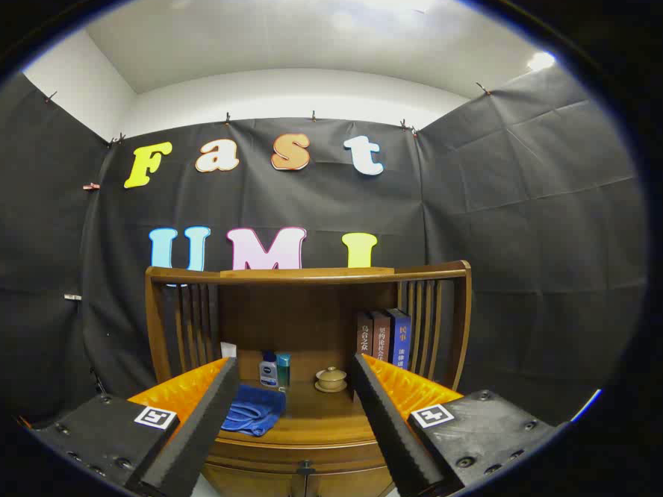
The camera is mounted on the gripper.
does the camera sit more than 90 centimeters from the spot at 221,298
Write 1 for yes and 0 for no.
0
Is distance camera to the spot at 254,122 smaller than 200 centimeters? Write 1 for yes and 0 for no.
1
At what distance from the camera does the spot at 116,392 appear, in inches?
27.4 inches
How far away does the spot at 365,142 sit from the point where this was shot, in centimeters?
130.4 centimeters
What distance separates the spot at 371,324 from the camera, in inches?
21.0 inches
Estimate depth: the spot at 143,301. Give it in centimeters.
86.8 centimeters
